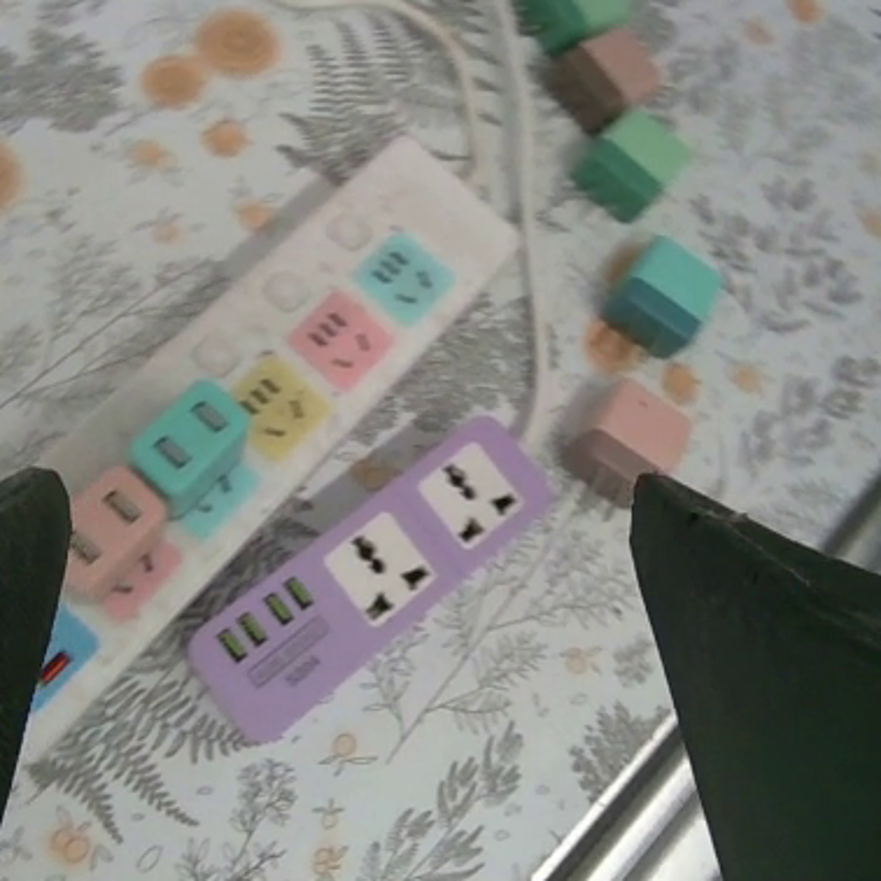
Operator: If the teal plug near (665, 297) were pushed to the right in the image, would it end up nearer the photo's centre? Return JSON.
Robot: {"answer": "no"}
Operator: From the camera's view, does putting your hand on the left side of the white power strip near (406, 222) and pushing move the white power strip toward the pink cube near (639, 432)? Return JSON.
Robot: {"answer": "yes"}
Operator: If the white power strip tows the pink cube near (639, 432) behind it, which way is the pair heading in the image, right or left? Return JSON.
Robot: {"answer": "left"}
Operator: With sorted(objs, key=lambda o: o.x), would the teal plug appear before or after a detection at the image's centre column? Return JSON.
Robot: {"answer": "after"}
